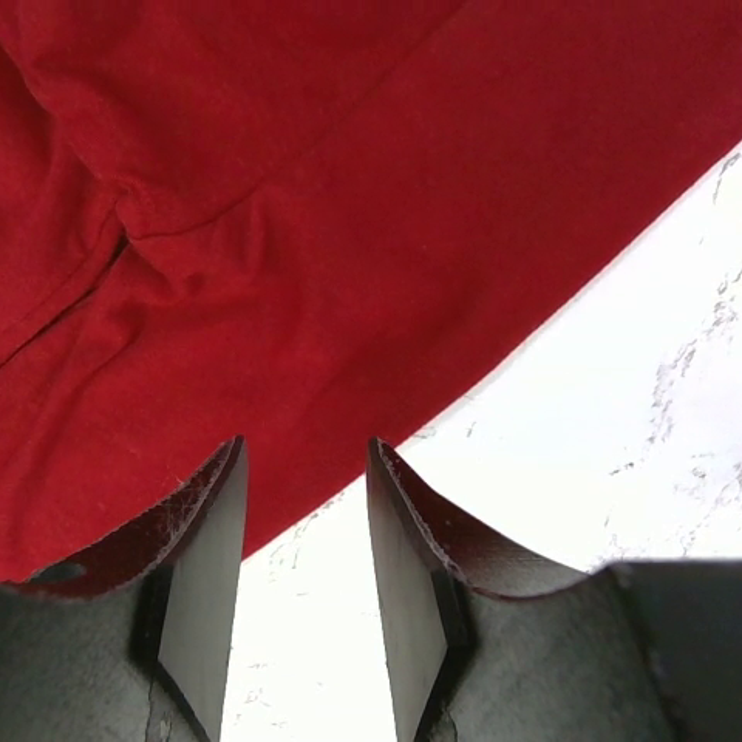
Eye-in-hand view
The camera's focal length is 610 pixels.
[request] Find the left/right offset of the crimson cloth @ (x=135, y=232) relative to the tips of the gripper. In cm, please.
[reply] left 4.5
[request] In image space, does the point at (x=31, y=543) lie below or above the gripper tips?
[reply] below
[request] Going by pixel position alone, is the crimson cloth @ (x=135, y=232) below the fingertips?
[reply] no
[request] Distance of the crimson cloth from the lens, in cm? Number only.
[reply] 16.1
